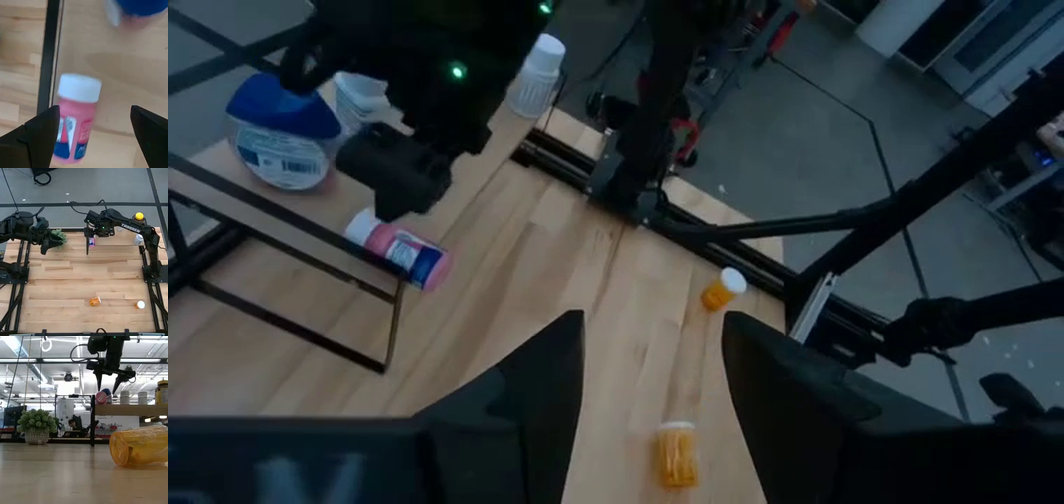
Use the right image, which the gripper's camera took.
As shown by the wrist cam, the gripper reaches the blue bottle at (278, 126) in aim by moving up.
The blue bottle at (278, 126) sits thirteen inches from the camera.
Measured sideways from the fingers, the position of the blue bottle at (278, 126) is ten inches left.
